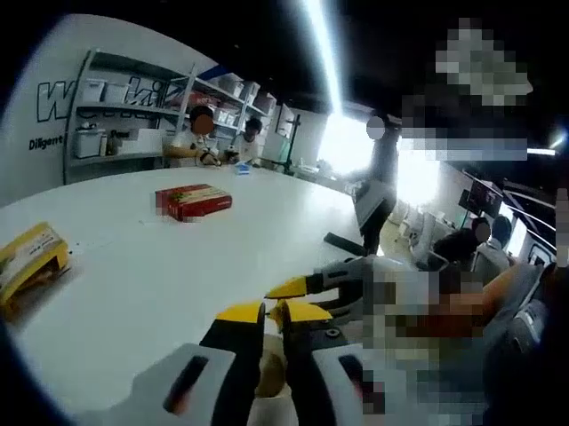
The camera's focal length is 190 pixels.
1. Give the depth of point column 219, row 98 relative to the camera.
310.6 centimetres
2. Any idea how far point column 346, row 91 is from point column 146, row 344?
489.3 centimetres
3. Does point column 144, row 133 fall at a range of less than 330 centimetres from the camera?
Yes
